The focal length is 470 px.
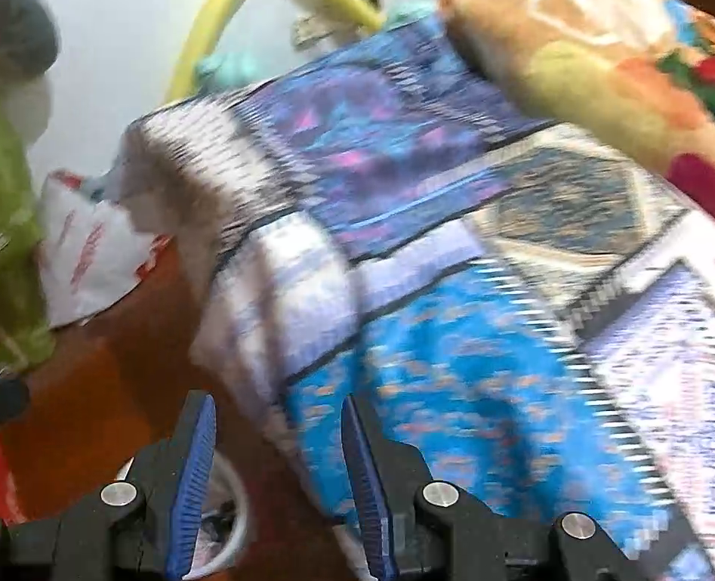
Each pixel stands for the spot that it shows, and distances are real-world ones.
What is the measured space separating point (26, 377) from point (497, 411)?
0.939 metres

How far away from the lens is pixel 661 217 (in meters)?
0.393

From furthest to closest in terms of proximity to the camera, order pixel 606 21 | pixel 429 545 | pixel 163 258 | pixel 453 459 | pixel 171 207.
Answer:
pixel 163 258 > pixel 606 21 > pixel 171 207 > pixel 453 459 > pixel 429 545

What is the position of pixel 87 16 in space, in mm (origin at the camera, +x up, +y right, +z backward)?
(604, -553, -753)

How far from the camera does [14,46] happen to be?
0.589 m

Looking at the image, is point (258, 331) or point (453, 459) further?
point (258, 331)

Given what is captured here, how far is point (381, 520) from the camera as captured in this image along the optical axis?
7.4 cm

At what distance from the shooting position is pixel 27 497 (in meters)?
0.647

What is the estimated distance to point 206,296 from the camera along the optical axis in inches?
16.32

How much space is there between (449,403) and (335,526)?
0.451ft

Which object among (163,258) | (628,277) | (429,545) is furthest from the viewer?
(163,258)

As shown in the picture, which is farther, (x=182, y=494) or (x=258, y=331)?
(x=258, y=331)

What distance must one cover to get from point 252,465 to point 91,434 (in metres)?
0.321

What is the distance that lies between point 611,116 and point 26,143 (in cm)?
113.4

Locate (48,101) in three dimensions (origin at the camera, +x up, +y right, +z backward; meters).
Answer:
(0.437, -0.677, -0.818)

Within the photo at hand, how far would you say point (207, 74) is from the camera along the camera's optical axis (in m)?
0.849

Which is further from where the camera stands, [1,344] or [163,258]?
[163,258]

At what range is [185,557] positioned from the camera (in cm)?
6.8

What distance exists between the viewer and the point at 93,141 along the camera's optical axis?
0.962m

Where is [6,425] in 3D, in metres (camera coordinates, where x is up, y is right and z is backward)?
(-0.286, -0.708, -0.728)

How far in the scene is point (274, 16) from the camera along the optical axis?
1054mm

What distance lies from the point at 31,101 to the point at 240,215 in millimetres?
839

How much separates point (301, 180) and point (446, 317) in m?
0.158
